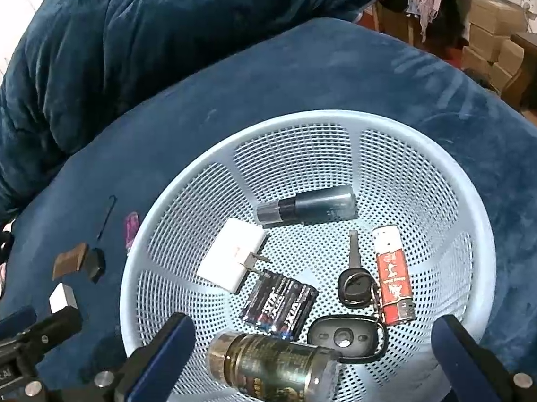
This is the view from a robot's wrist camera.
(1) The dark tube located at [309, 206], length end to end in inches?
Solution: approx. 3.7 in
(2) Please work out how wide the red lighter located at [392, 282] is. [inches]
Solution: approx. 0.9 in
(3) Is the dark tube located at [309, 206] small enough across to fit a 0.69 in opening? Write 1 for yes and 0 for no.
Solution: 0
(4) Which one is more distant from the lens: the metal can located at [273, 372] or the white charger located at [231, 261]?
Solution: the white charger
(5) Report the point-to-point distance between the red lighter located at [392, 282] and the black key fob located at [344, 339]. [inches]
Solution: approx. 2.2 in
